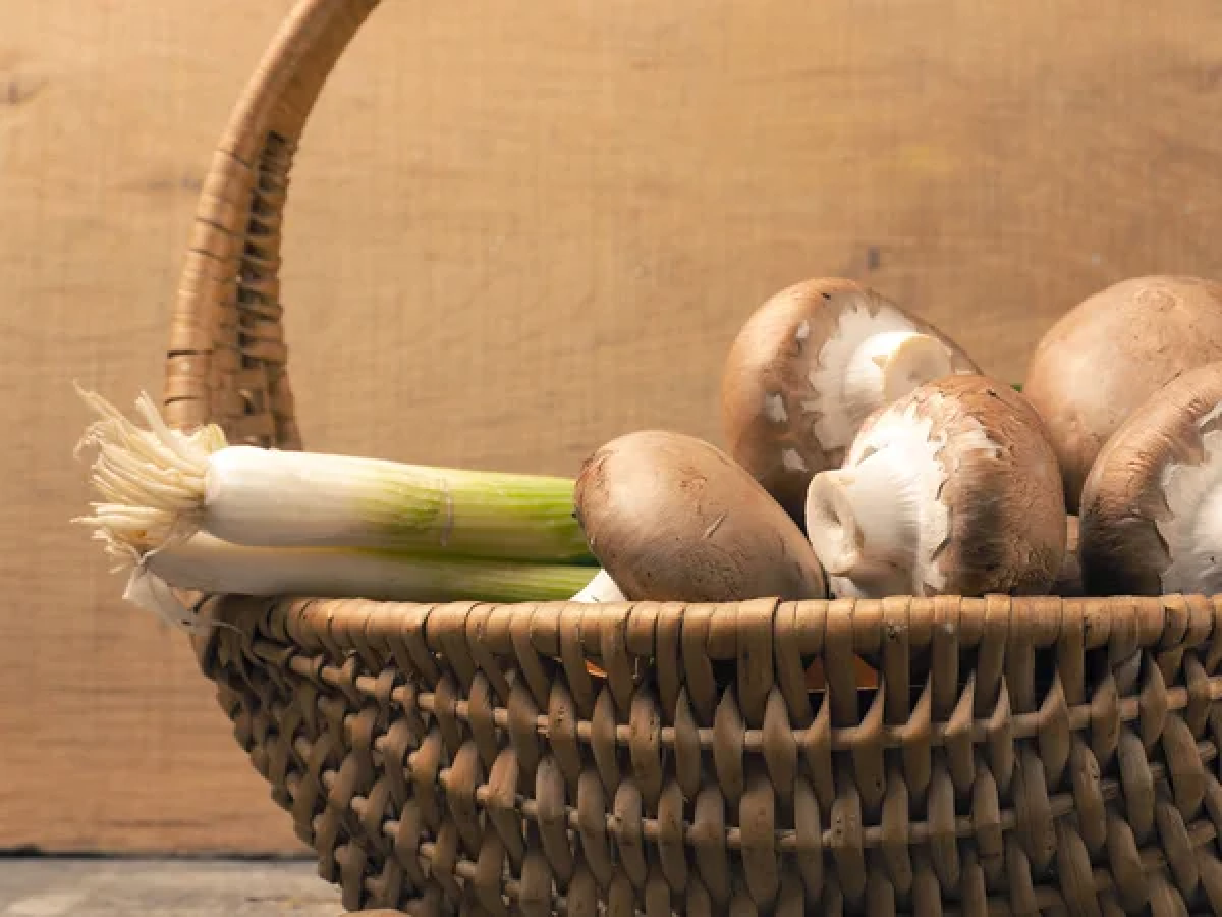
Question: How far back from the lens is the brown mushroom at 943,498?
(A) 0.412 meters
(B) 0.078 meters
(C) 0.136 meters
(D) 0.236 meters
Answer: (A)

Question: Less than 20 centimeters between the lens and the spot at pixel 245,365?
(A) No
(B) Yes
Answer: (A)

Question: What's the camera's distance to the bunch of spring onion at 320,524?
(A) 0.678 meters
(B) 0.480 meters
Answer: (B)

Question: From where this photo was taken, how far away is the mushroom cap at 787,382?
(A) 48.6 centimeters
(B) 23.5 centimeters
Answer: (A)

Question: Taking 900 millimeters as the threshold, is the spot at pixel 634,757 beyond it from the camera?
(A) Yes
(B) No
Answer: (B)

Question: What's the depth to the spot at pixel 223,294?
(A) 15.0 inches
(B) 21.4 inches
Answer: (B)

